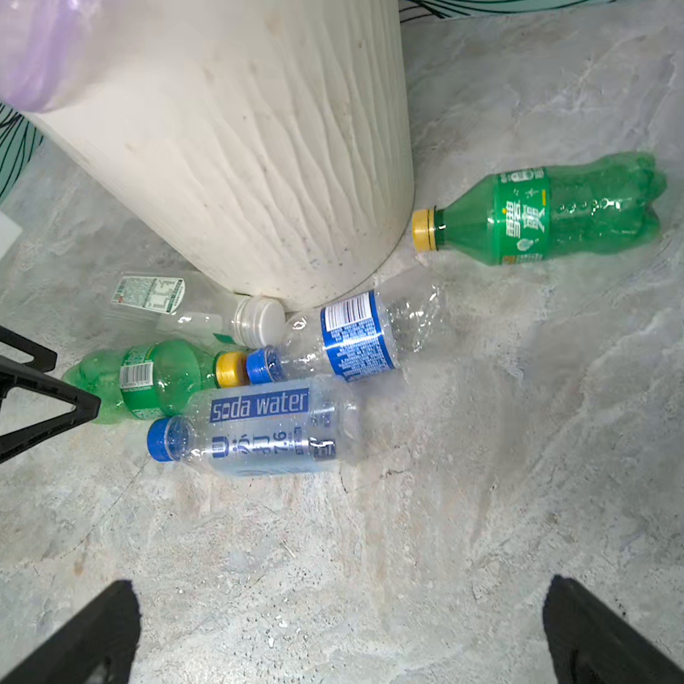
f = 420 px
- Which side of the blue-capped bottle at pixel (353, 338), right or left from the camera's view, is farther from the green yellow-capped bottle at pixel (530, 214) for a hand to reach in?
- Left
- Turn the picture a quarter turn clockwise: would the green yellow-capped bottle at pixel (530, 214) be above or below the blue-capped bottle at pixel (353, 338)?
- Below
- If paint floods the photo upward from the bottom, does the green yellow-capped bottle at pixel (530, 214) stay clear of it longer than the blue-labelled bottle at pixel (275, 428)?
- Yes
